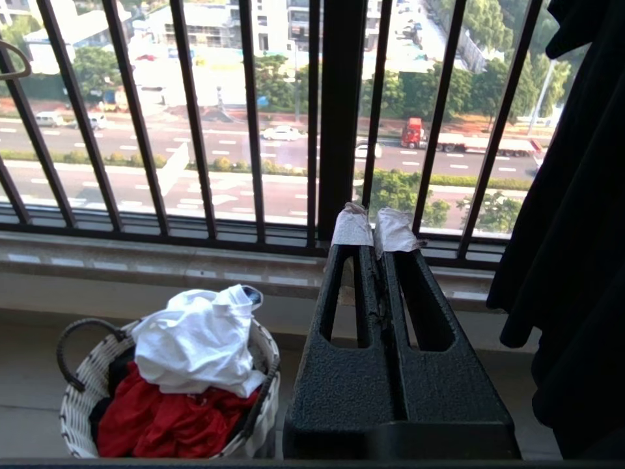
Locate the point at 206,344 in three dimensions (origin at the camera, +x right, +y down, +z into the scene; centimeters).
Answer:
(-18.4, 19.0, 75.1)

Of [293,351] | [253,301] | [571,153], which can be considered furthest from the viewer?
[293,351]

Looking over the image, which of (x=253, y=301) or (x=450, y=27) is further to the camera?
(x=253, y=301)

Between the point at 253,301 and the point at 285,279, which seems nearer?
the point at 253,301

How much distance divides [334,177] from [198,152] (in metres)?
0.308

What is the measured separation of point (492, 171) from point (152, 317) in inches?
30.06

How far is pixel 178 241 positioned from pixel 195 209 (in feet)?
0.310

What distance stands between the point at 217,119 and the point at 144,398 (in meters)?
0.571

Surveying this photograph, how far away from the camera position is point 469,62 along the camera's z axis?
791 mm

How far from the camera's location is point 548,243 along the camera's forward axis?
1.555 feet

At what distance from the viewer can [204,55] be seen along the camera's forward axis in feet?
2.781

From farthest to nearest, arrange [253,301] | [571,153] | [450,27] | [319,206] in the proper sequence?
[319,206]
[253,301]
[450,27]
[571,153]

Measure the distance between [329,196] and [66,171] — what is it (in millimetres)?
646

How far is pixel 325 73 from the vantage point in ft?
2.733

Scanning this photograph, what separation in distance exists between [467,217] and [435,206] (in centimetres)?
8.0

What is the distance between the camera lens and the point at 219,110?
92.3 centimetres

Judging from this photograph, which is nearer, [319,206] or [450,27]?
[450,27]

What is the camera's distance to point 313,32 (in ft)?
2.591

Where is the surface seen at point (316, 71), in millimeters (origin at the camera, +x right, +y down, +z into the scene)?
(9, -322, 838)

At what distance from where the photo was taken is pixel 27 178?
3.627 feet

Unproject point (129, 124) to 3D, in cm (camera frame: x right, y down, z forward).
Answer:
(-40.6, -24.7, 96.9)

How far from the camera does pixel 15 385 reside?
45.21 inches

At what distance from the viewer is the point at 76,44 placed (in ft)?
2.833
